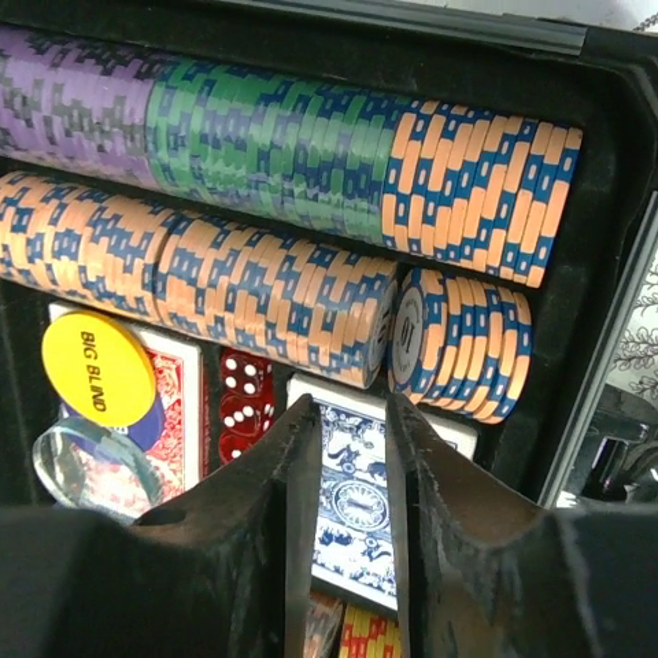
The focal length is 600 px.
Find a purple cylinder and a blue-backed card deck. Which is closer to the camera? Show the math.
Purple cylinder: at (50, 92), depth ~ 16.2 cm
Blue-backed card deck: at (352, 565), depth ~ 22.8 cm
Compare the depths: 16.2 < 22.8
Closer to the camera: purple cylinder
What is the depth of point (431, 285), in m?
0.164
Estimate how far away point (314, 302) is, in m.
0.164
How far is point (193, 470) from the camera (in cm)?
24.0
